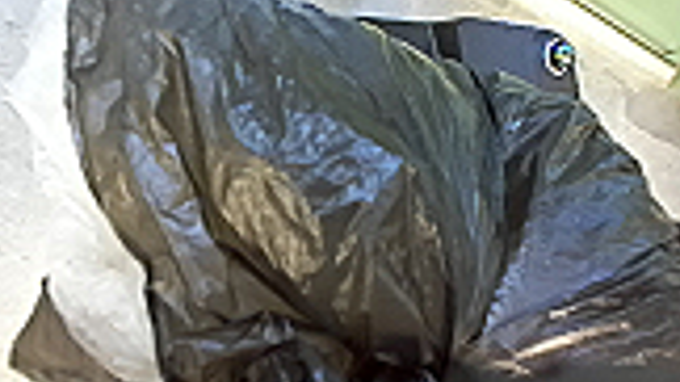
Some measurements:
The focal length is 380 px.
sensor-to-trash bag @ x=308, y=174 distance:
12.7 centimetres.
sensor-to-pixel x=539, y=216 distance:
11.7 centimetres.
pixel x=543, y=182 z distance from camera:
12.1 centimetres.
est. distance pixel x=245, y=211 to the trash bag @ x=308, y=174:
2.4 centimetres.
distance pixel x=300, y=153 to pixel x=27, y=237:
64.3 centimetres.
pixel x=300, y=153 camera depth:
12.7 centimetres.
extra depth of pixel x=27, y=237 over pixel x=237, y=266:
44.6 centimetres.
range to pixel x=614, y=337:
12.7 centimetres.
